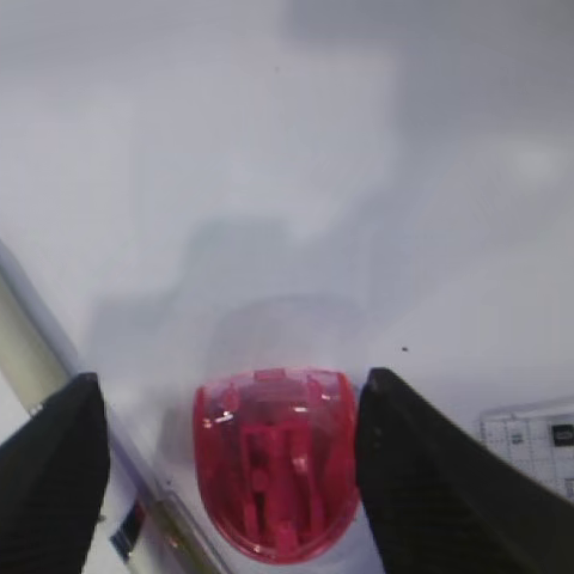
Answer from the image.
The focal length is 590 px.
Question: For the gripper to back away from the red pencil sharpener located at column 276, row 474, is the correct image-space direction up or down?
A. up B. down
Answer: A

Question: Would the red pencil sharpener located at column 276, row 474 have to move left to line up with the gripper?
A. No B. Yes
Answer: B

